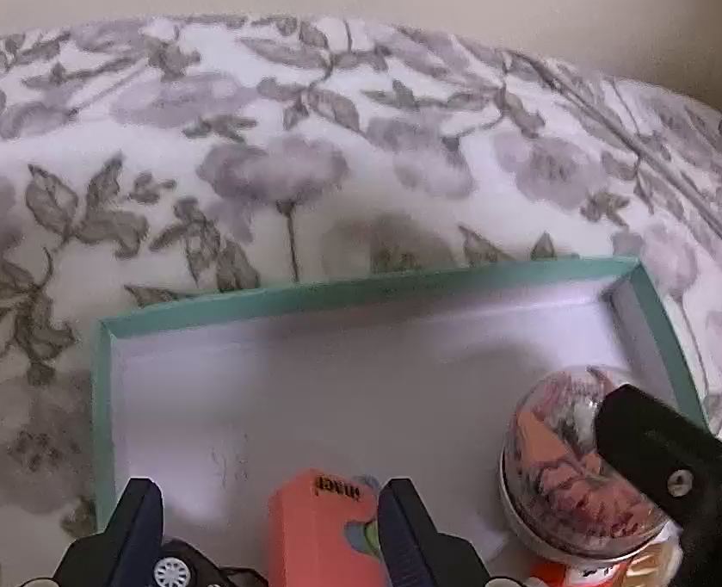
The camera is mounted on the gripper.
camera range to the spot at (9, 213)	21.4 cm
camera-to-flowered cloth at pixel (182, 152) distance	24.6 cm
the teal-rimmed box at pixel (652, 316) observed depth	21.5 cm
camera-to-spot at (97, 579) distance	6.8 cm
distance camera to the spot at (697, 147)	34.6 cm
